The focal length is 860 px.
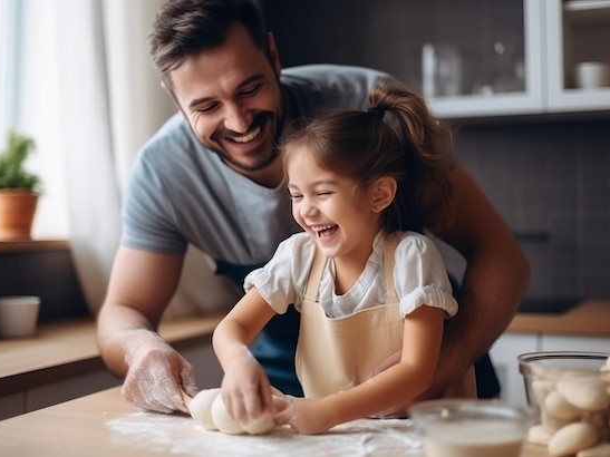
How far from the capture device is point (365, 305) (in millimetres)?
1167

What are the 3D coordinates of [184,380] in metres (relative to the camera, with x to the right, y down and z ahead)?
(-0.17, 0.22, 1.23)

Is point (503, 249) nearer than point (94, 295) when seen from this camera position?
Yes

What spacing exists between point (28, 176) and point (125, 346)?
0.96m

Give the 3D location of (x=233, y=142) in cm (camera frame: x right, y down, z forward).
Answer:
(-12, -15, 146)

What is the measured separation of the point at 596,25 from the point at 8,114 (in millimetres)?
1775

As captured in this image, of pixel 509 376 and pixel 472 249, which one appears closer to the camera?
pixel 472 249

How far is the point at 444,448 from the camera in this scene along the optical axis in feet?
2.77

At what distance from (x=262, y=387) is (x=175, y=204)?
688mm

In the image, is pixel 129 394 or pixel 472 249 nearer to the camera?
pixel 129 394

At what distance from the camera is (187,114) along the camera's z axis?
149cm

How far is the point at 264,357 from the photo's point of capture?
63.0 inches

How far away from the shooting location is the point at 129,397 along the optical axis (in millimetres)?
1237

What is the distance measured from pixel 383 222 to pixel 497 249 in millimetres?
335

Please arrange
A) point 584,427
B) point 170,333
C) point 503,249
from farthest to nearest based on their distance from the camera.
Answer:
point 170,333
point 503,249
point 584,427

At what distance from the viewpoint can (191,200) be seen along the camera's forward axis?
166 cm

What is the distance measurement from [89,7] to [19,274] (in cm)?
72

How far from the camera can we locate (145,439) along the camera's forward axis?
1.04m

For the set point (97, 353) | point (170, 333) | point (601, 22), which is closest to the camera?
point (97, 353)

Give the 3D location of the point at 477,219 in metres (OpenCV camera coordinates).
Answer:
(0.30, -0.02, 1.51)

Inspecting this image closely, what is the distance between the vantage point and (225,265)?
66.6 inches

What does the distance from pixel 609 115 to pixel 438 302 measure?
1682 mm

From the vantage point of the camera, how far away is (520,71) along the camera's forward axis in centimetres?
257
